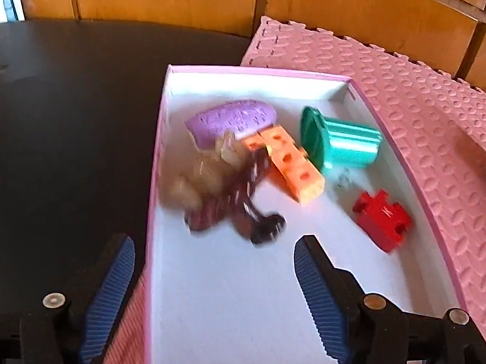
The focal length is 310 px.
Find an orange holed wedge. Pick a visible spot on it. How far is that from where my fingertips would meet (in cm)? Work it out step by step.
Where the fingertips would meet: at (212, 238), depth ≈ 13.1 cm
Orange holed wedge: at (291, 169), depth ≈ 20.8 cm
Forward = object depth − fingertip depth = 20.8 − 13.1 = 7.7 cm
Right of the fingertips ≈ 5.4 cm
Down from the fingertips ≈ -2.7 cm
Distance = √(forward² + right² + down²) = √(7.7² + 5.4² + (-2.7)²) = 9.8 cm
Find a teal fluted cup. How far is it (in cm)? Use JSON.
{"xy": [341, 141], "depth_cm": 21.5}
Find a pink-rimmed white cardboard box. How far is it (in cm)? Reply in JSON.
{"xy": [159, 159], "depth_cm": 20.5}
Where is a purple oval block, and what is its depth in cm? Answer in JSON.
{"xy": [231, 119], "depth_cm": 22.8}
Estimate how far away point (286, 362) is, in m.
0.14
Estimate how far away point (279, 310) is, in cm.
15.9
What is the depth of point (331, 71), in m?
0.35
